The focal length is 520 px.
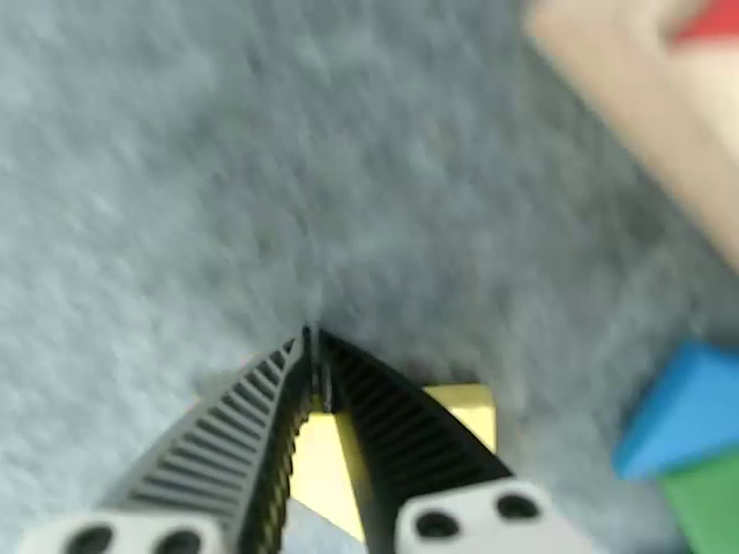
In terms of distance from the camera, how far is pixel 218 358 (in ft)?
0.385

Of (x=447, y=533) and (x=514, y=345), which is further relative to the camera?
(x=514, y=345)

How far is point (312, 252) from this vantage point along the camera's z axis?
0.351 feet

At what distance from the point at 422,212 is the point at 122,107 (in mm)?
61

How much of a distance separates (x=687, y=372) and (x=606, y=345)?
0.016 metres

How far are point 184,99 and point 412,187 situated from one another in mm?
46

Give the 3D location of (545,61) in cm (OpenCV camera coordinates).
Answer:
(3.1, -3.9, 9.1)

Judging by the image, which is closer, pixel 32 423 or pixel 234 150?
pixel 234 150

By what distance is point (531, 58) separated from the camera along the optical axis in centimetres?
9.1

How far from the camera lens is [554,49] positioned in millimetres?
90

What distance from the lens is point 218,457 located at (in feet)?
0.284

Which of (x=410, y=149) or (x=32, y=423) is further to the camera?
(x=32, y=423)

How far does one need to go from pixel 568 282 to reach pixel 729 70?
0.045m

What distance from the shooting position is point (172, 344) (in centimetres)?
11.7

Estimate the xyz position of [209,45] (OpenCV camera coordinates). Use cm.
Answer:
(-2.9, -4.3, 9.4)

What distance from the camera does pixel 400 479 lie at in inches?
3.25

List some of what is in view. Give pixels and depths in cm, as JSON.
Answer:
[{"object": "tray", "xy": [641, 82], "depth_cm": 8.9}]

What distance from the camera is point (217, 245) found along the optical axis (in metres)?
0.108
